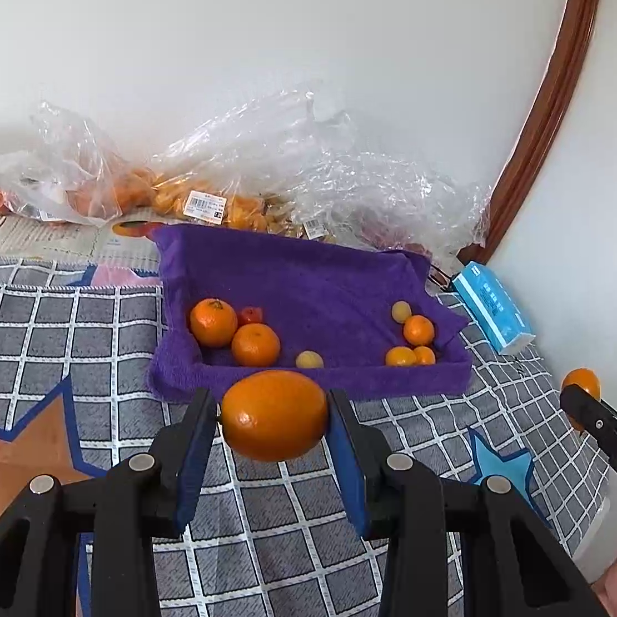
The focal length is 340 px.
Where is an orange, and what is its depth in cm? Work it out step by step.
Pixel: (273, 414)
Opposite edges: (221, 416), (327, 416)
Size in the image = 327 − 221 = 106 px
Physical size ≈ 3.4 cm
Depth = focal length × physical size / size in the image = 340 × 3.4 / 106 = 10.9 cm
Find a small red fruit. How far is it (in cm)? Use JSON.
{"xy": [252, 314], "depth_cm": 32.2}
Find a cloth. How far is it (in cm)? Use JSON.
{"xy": [270, 562], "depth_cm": 17.9}
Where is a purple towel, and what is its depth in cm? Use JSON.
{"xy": [326, 299], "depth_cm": 40.8}
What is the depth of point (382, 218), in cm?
47.3
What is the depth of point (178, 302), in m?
0.287
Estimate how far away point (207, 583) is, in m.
0.158
